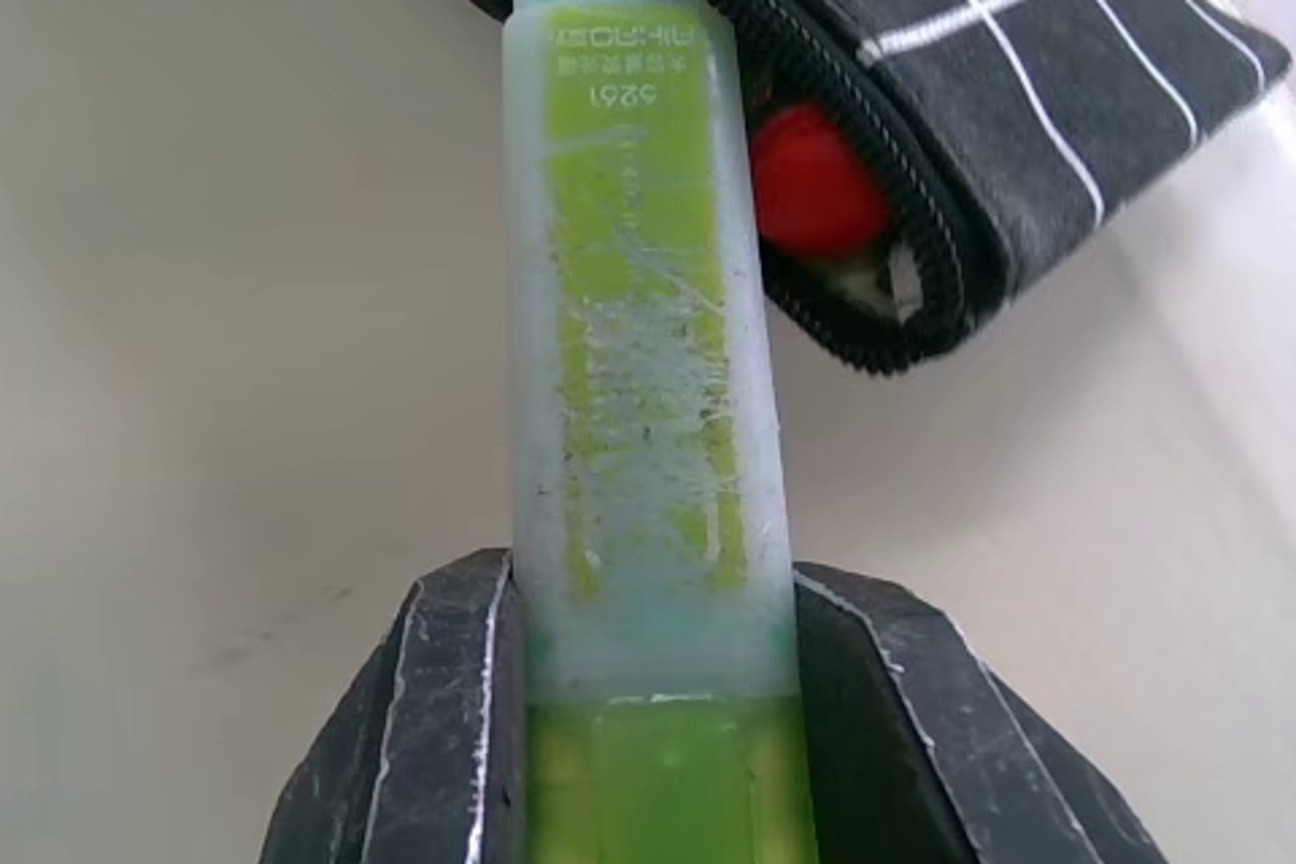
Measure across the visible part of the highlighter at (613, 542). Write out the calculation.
Physical span ≈ 2.3 cm
Endpoints: (514, 544), (786, 541)
Span in pixels = √((786 - 514)² + (544 - 541)²) = 272 px
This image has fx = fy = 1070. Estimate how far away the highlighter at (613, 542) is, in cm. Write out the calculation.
Depth = focal length × physical span / span in pixels = 1070 × 2.3 / 272 = 9.0 cm
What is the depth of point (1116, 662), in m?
0.15
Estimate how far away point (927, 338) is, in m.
0.12
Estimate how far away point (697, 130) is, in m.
0.10
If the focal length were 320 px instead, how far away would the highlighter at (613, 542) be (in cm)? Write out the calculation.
Depth = focal length × physical span / span in pixels = 320 × 2.3 / 272 = 2.7 cm
